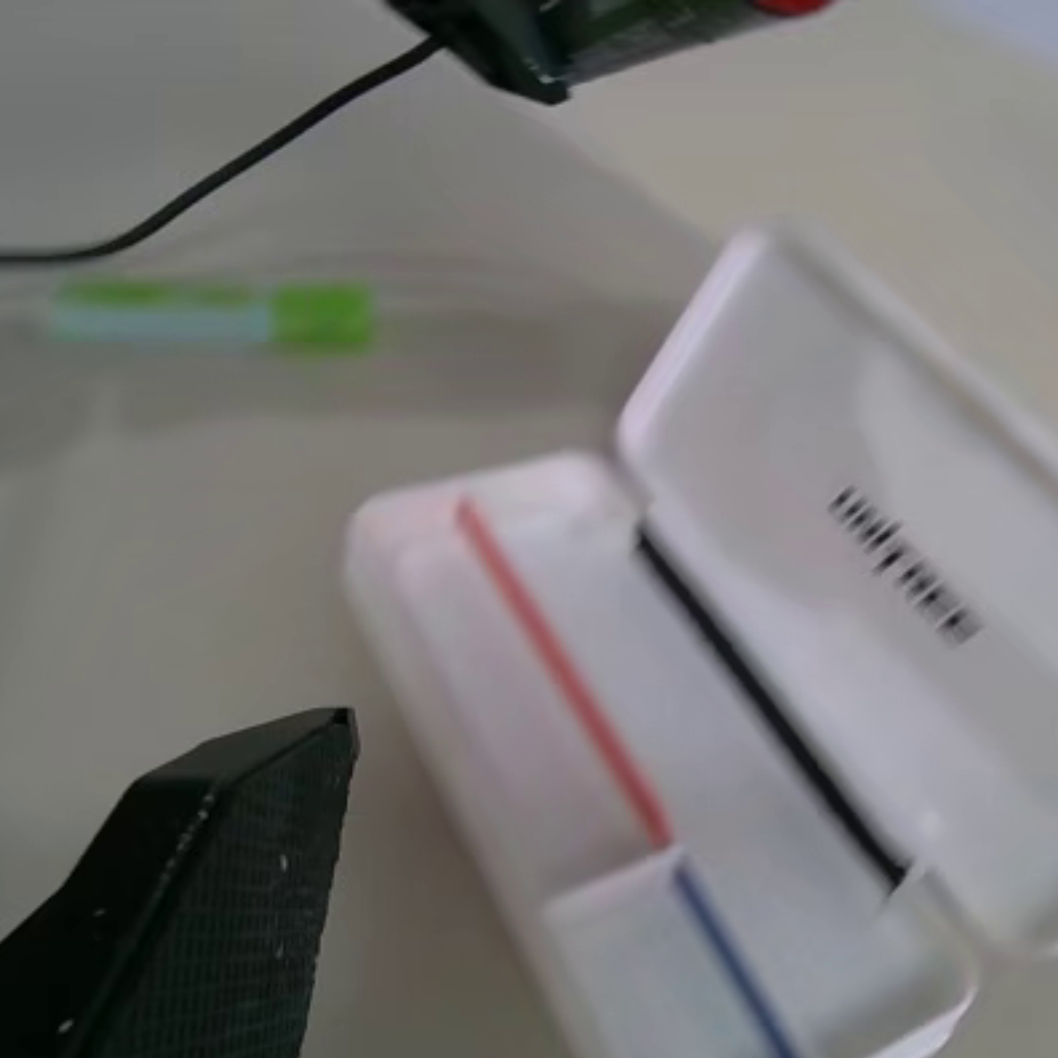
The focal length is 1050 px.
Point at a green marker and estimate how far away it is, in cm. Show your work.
Location: (300, 319)
Opposite edges: (46, 314), (372, 318)
Span in pixels = √((372 − 46)² + (318 − 314)²) = 326 px
Actual span ≈ 10.1 cm
Depth = focal length × actual span ÷ span in pixels = 1050 × 10.1 ÷ 326 = 32.5 cm
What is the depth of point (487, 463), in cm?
32.1
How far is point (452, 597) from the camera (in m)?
0.278
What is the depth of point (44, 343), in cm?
32.5
